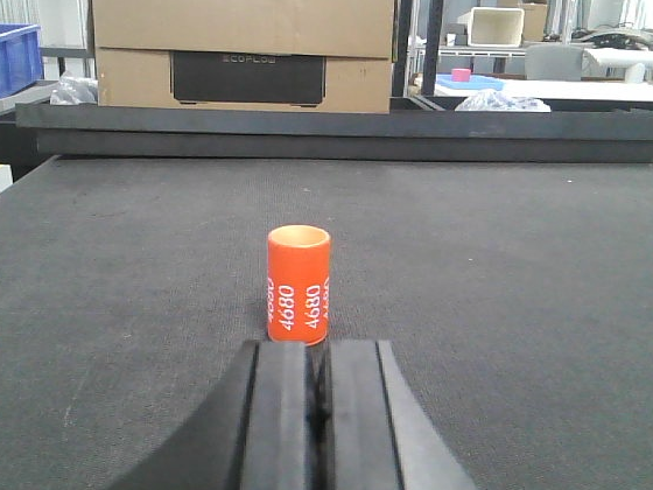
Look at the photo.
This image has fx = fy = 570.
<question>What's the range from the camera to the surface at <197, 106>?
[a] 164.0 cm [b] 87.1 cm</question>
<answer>b</answer>
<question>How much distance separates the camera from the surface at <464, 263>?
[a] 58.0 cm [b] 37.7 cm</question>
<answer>a</answer>
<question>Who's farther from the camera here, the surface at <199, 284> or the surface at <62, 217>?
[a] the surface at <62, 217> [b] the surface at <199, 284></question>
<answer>a</answer>
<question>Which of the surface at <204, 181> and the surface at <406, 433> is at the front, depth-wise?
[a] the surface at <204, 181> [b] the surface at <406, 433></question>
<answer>b</answer>
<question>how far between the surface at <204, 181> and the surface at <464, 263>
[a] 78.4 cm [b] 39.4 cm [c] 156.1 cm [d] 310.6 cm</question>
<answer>b</answer>
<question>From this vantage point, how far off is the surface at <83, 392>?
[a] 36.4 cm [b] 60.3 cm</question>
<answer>a</answer>
